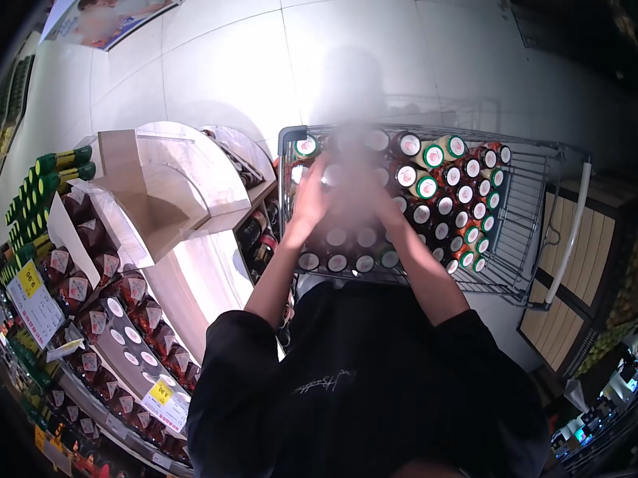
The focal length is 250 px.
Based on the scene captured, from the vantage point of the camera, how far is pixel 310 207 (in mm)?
453

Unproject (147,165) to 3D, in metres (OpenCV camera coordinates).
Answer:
(-0.630, -0.256, 0.699)

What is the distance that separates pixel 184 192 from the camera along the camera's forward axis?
0.729 m

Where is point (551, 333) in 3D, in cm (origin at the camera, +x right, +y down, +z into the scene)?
(206.0, 90.4, 133.8)

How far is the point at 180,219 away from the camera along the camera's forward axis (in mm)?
790

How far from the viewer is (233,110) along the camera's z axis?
122.4 cm

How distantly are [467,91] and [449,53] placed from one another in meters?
0.280

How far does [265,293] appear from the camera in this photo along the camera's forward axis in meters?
0.407

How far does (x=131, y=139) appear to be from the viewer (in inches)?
25.25

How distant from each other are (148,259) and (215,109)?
1.148 meters

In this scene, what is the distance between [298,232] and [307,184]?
92 millimetres

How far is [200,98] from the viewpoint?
3.881ft

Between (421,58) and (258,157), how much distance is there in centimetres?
112.0

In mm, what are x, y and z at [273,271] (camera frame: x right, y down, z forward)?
(-79, 56, 418)

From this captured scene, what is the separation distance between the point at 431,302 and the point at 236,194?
0.633 m

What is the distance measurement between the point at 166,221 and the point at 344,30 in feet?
4.382

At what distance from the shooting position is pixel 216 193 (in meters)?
0.737

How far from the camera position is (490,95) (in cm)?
110.2
